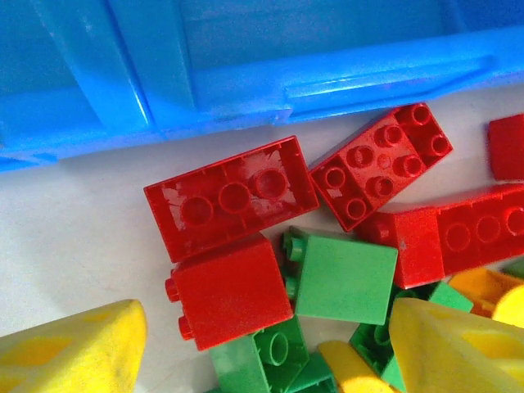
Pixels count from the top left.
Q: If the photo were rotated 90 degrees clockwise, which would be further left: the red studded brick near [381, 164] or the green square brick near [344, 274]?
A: The green square brick
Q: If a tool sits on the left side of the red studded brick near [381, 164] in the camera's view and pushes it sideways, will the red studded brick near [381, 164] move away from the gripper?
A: Yes
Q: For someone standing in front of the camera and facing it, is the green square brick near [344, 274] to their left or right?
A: Left
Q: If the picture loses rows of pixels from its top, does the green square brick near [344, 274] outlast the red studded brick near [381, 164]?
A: Yes
